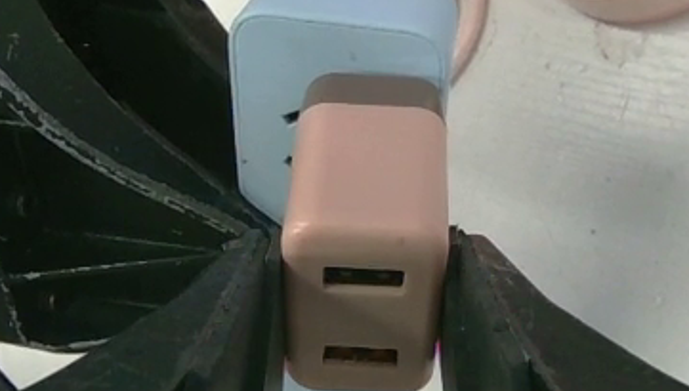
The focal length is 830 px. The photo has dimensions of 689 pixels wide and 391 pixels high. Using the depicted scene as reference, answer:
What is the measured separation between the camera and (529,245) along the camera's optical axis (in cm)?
32.1

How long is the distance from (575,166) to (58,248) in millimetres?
196

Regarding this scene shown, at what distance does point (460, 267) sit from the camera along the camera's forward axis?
0.124 m

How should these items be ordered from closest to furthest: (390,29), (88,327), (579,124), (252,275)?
(252,275), (390,29), (88,327), (579,124)

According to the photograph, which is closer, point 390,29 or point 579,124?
point 390,29

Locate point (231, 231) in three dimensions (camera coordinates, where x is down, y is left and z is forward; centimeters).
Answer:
(0.8, 2.4, 18.0)

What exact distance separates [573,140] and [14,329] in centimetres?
20.9

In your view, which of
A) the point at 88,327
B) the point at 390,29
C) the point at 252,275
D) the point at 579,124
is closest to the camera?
the point at 252,275

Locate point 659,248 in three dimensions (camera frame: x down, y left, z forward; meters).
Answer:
(0.019, -0.111, 0.287)

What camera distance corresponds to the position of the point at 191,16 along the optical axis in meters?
0.203

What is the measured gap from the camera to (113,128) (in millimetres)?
170

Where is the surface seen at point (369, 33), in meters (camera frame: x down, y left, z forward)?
(-0.031, -0.005, 0.154)

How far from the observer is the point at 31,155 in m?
0.178

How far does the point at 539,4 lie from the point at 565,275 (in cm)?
11.0

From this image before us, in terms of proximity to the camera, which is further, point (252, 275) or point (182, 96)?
point (182, 96)

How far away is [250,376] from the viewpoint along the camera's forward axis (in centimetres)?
11.7

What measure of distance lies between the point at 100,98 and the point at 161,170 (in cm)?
1.9

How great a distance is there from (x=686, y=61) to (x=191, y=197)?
0.644 ft

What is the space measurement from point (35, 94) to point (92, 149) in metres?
0.015

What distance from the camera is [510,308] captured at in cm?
10.3

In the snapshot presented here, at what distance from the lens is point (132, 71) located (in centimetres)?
20.7

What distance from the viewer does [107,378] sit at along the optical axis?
8.2 cm

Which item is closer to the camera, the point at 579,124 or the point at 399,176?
the point at 399,176
